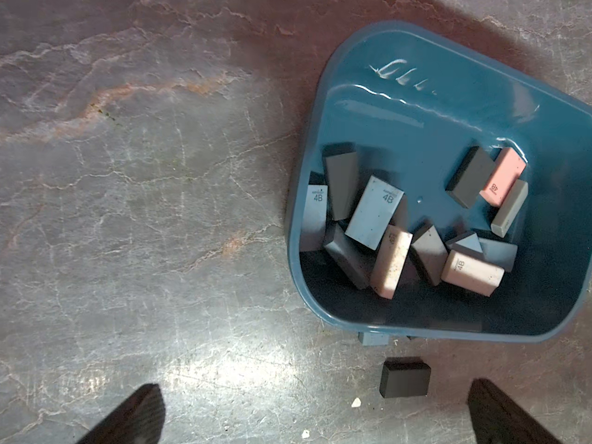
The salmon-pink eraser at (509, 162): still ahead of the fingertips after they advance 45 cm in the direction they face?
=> Nope
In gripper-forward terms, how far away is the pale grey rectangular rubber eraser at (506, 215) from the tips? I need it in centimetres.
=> 18.0 cm
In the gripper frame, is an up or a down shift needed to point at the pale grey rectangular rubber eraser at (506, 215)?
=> Down
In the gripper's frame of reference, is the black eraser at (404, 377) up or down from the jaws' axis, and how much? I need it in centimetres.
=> Down by 15.0 cm
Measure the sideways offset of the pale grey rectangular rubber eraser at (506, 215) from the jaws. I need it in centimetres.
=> Right by 16.5 cm
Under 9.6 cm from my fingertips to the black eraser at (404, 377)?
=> Nope
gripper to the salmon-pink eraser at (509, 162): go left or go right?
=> Right
